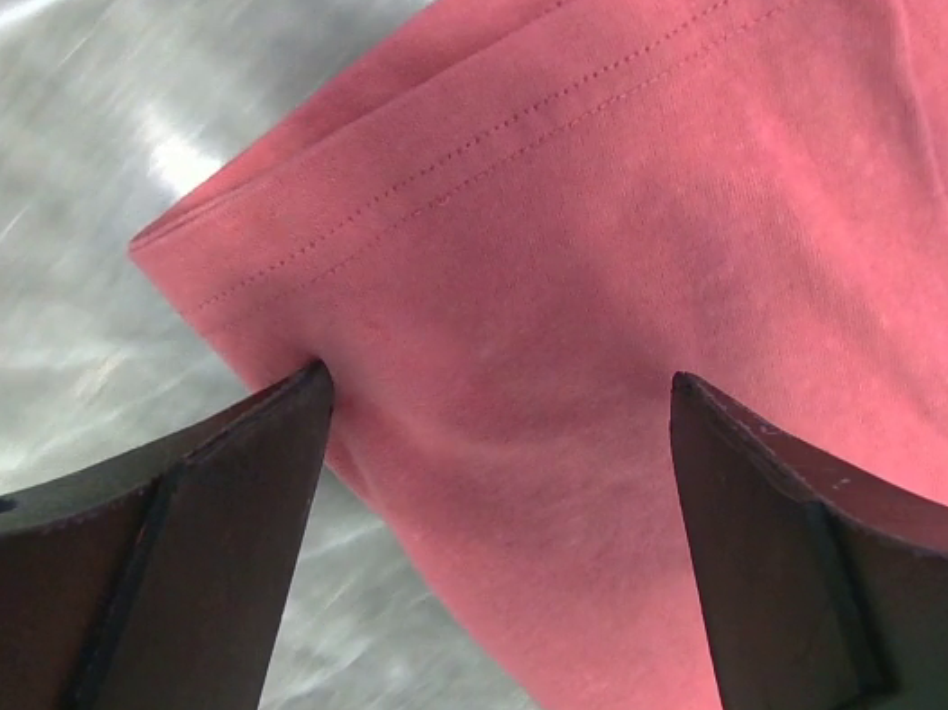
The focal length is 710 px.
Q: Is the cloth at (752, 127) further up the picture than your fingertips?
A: Yes
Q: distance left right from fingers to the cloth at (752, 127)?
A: 0.054 m to the right
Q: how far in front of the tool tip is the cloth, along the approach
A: About 0.043 m
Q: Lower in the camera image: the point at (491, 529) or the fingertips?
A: The point at (491, 529)
